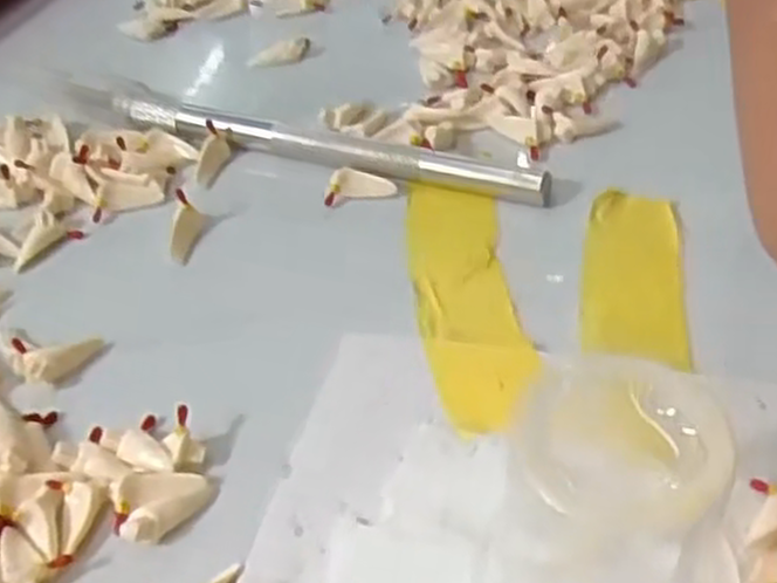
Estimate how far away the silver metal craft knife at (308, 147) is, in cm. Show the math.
Edge pixels: (65, 92), (551, 186)
True size parallel to the image plane ~ 12.0 cm
Apparent size = sqrt((551 - 65)**2 + (186 - 92)**2) = 495 px
Focal length ~ 940 px
Distance = focal length * true size / apparent size = 940 * 12.0 / 495 = 22.8 cm
